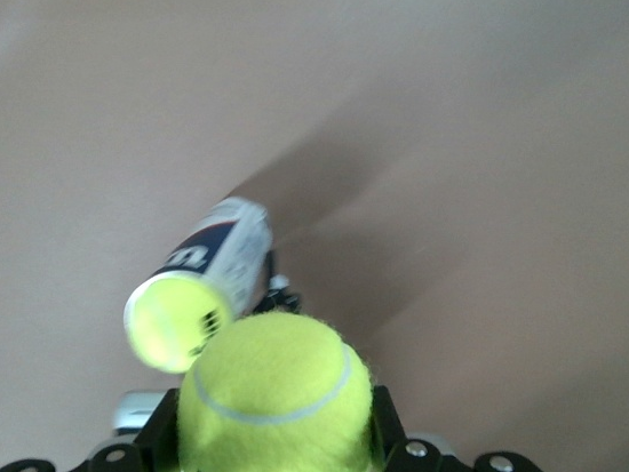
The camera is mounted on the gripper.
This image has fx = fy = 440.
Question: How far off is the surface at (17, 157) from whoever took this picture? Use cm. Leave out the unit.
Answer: 46

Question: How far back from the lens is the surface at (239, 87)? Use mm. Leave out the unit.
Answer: 441

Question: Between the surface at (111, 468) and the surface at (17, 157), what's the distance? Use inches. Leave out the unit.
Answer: 19

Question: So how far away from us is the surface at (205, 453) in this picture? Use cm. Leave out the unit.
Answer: 12

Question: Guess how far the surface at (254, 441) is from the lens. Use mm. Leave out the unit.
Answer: 121

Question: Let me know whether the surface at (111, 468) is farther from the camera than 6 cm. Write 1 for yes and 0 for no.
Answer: 1

